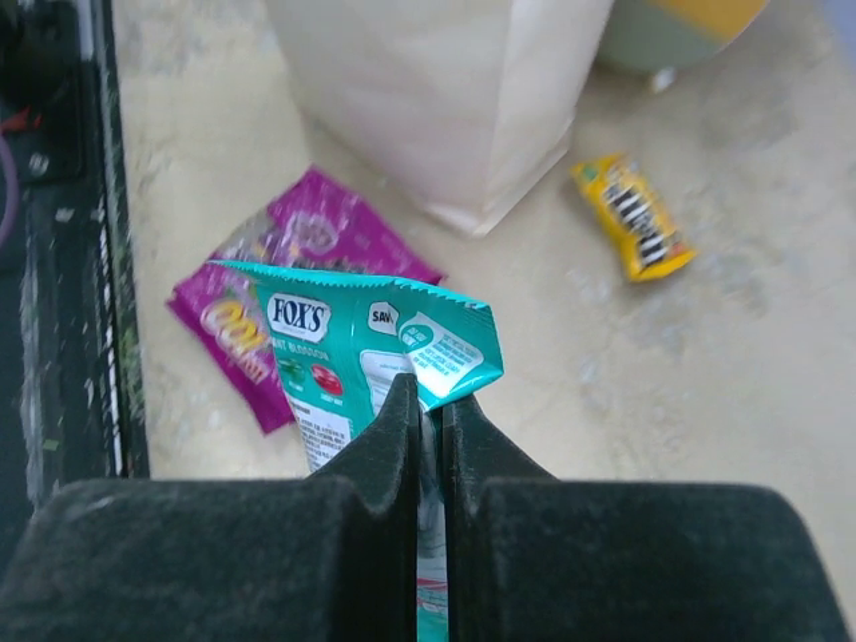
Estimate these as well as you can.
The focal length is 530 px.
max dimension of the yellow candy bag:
11.4 cm.
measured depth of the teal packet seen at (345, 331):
16.3 cm.
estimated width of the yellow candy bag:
5.1 cm.
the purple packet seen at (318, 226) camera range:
39.7 cm.
